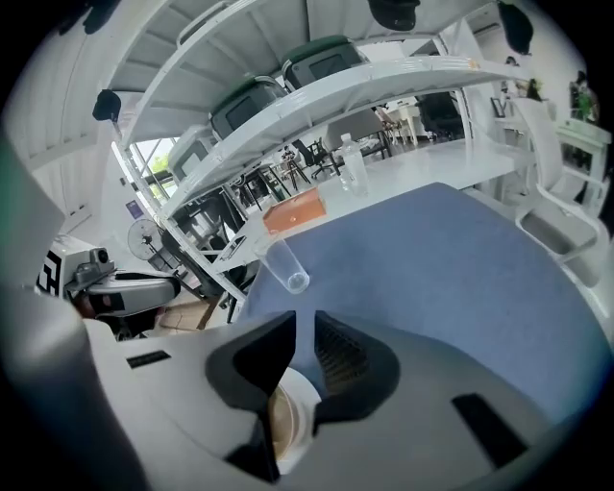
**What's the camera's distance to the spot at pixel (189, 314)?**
1582 millimetres

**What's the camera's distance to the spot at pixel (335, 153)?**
1055 millimetres

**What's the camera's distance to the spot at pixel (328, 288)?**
273 millimetres

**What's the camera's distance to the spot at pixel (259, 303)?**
327 millimetres

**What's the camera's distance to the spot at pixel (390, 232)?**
300 millimetres

